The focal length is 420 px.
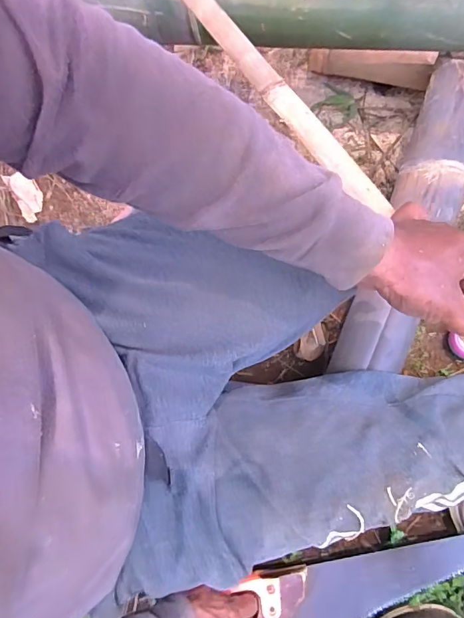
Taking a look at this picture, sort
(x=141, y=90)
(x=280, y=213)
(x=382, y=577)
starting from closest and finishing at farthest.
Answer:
(x=141, y=90)
(x=280, y=213)
(x=382, y=577)

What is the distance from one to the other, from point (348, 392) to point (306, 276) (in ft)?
0.657

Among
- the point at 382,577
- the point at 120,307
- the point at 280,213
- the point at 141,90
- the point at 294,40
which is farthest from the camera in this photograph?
the point at 294,40

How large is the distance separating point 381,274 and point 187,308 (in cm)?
17.4

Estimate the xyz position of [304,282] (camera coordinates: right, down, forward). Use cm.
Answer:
(6.7, -2.3, 37.8)

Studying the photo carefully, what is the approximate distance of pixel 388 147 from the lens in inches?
27.98

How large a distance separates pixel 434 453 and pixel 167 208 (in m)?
0.390

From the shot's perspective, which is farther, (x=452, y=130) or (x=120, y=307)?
(x=452, y=130)

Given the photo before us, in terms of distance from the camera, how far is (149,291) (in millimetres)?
384

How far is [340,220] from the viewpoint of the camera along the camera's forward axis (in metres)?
0.270

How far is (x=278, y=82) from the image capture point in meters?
0.444

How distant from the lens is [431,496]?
0.461m

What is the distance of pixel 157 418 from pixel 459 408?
1.264 feet

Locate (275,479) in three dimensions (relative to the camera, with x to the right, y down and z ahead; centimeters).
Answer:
(4.6, 17.5, 42.7)

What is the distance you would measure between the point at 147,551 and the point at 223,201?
1.127ft

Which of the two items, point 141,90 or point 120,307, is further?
point 120,307

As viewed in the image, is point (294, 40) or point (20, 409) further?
point (294, 40)

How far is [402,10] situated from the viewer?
548 mm

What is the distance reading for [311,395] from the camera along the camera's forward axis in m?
0.503

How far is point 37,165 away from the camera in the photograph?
0.251m

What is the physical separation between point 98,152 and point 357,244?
0.540ft

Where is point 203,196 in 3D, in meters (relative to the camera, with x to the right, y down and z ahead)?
(-0.016, -0.068, 0.262)

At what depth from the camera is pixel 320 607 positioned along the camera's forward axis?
1.804 ft
